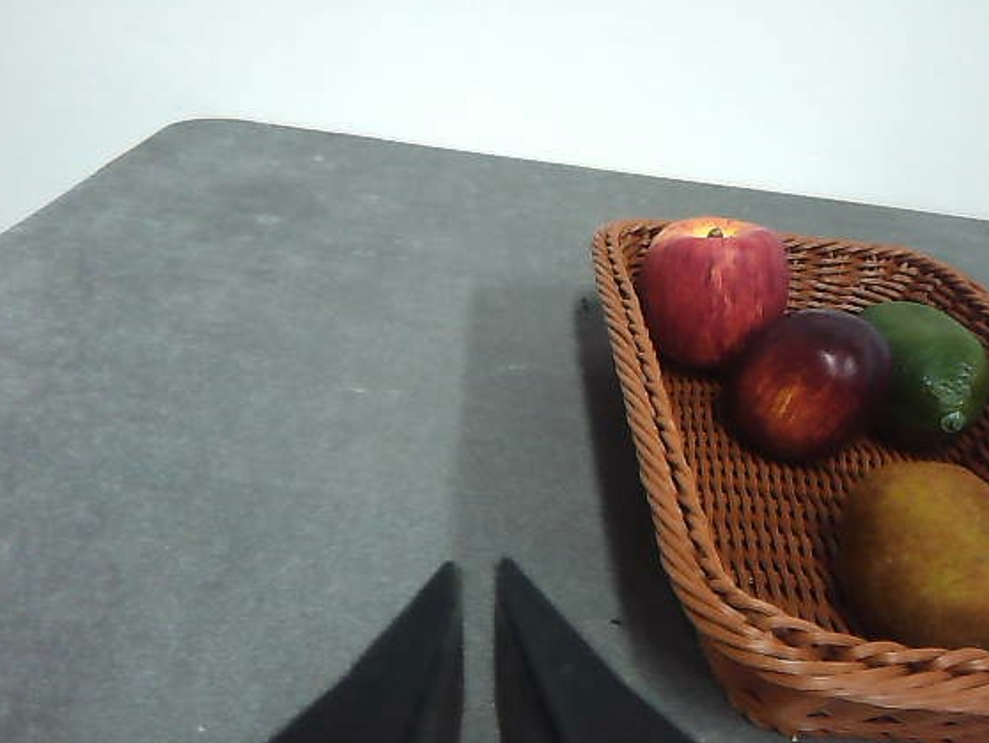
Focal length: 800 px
Which should a helper touch first if told to work through the objects from left to right in this photo, the orange-brown fruit or the red apple?
A. the orange-brown fruit
B. the red apple
=> B.
Tearing strips off a print of this image starting at its bottom, which of the red apple or the orange-brown fruit is torn away first?
A. the orange-brown fruit
B. the red apple
=> A.
To reach the green fruit at <931, 367> starting at the red apple, which would be the wrong way to move in the image, right or left?
A. right
B. left
=> B.
Say the orange-brown fruit is blown leftward. Does it drift toward the middle or the edge of the image?
A. the middle
B. the edge
=> A.
Viewing this photo on a small screen that starts at the top and scrolls down, which of the red apple or the orange-brown fruit comes into view first?
A. the orange-brown fruit
B. the red apple
=> B.
